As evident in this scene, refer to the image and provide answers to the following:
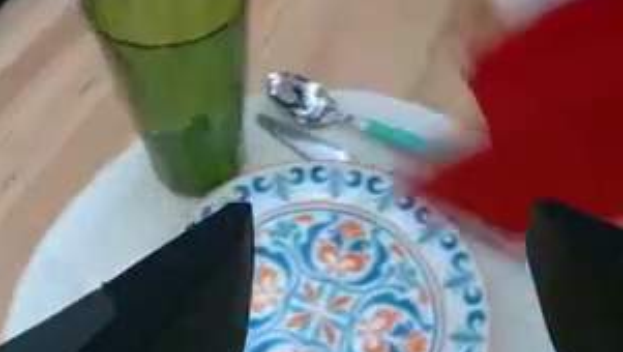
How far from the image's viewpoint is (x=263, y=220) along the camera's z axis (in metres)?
0.451

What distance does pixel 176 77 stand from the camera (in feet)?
1.175

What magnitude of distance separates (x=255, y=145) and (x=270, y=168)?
0.040m

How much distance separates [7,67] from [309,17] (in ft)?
0.831

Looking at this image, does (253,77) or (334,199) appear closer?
(334,199)

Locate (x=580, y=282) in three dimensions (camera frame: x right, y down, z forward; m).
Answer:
(0.035, 0.014, 0.088)

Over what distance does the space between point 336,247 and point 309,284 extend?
3.1 cm

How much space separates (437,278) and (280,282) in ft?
0.324

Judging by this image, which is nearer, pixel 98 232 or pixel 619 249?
pixel 619 249

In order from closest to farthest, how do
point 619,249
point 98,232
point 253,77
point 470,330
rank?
point 619,249, point 470,330, point 98,232, point 253,77

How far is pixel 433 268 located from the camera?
431mm

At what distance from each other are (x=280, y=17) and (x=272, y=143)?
14.4 cm

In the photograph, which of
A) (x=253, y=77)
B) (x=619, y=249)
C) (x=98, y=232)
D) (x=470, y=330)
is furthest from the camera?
(x=253, y=77)

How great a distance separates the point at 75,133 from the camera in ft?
1.656

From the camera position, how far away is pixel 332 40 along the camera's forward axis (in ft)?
1.857

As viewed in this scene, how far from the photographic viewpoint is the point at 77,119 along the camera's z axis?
51.3 centimetres

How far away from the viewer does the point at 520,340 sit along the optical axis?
413mm

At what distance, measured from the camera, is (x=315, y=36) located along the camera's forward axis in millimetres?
569

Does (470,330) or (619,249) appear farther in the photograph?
(470,330)

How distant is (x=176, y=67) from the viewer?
351mm

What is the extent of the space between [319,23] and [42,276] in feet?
0.985

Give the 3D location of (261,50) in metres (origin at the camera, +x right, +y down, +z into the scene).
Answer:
(-0.041, -0.106, 0.558)

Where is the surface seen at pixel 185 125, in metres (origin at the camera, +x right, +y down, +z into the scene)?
(-0.075, -0.031, 0.400)
